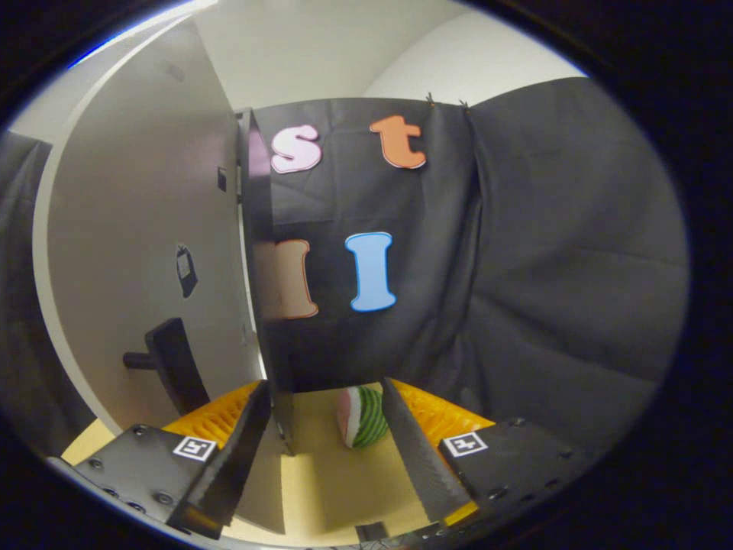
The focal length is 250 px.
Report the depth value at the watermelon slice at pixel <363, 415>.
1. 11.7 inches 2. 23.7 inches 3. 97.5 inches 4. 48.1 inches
2
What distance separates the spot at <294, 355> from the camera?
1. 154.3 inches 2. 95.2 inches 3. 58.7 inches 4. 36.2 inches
4
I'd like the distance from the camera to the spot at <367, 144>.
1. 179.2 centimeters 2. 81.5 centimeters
2
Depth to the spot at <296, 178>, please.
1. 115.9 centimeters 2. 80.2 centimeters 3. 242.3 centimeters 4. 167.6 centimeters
2
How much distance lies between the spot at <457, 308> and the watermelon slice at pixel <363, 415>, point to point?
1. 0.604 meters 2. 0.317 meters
1
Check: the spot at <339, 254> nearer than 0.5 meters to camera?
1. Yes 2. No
2
